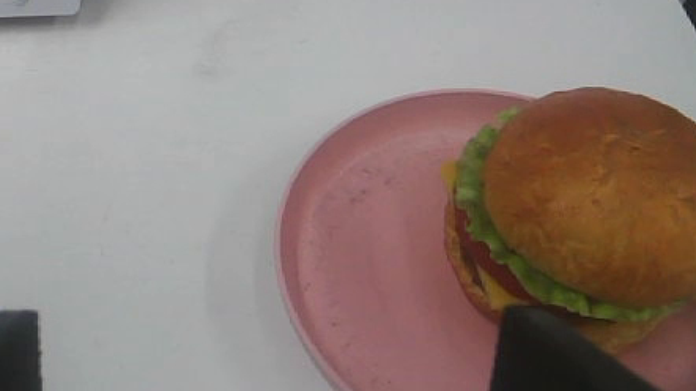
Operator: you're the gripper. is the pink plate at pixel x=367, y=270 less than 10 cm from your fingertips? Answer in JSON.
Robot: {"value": false}
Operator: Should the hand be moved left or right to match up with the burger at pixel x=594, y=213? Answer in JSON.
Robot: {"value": "right"}
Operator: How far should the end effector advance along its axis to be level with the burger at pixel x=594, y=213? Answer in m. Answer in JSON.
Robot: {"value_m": 0.156}
